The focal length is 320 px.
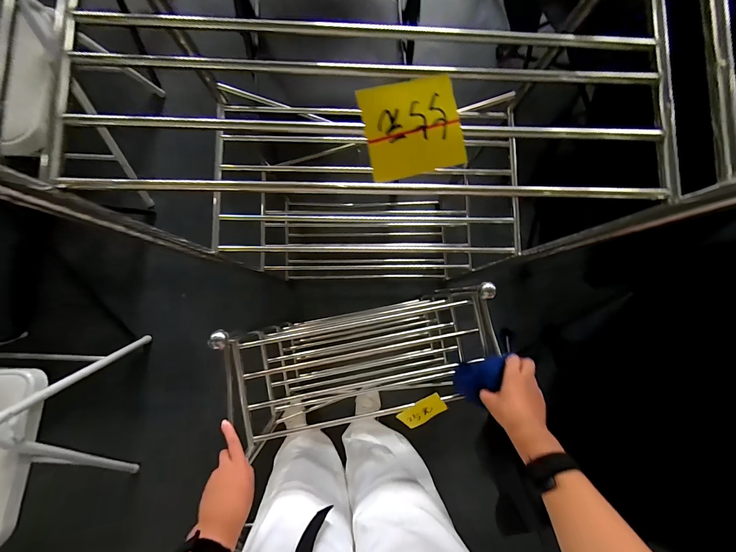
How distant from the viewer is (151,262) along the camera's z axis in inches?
44.81

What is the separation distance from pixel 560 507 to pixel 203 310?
3.668 ft

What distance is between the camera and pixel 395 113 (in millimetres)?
296

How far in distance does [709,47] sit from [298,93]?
742mm

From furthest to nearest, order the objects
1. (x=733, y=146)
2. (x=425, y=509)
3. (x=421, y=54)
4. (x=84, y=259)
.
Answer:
(x=421, y=54), (x=84, y=259), (x=425, y=509), (x=733, y=146)

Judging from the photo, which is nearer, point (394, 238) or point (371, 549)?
point (371, 549)

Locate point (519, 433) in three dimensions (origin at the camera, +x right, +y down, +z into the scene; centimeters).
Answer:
(21.0, 21.9, 44.1)

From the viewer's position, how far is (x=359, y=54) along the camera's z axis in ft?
2.778

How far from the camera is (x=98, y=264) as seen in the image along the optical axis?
1.082 meters

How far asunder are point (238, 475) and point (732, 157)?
2.220 ft

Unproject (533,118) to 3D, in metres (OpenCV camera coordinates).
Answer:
(0.523, -0.499, 1.003)

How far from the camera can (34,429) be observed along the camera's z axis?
741mm

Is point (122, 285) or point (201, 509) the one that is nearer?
point (201, 509)

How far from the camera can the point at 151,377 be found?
1.161 metres

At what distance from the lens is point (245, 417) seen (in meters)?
0.606

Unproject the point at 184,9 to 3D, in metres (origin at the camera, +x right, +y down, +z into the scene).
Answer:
(-0.730, -1.058, 1.261)

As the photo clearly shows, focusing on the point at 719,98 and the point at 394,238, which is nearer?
the point at 719,98

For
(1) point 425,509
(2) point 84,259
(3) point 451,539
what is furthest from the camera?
(2) point 84,259

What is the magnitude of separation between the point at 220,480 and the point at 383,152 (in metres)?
0.517

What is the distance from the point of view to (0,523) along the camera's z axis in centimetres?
68.7

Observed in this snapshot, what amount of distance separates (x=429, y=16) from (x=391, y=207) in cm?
63.1

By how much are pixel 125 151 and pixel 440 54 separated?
1.329 metres

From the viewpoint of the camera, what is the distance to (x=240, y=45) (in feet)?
2.676
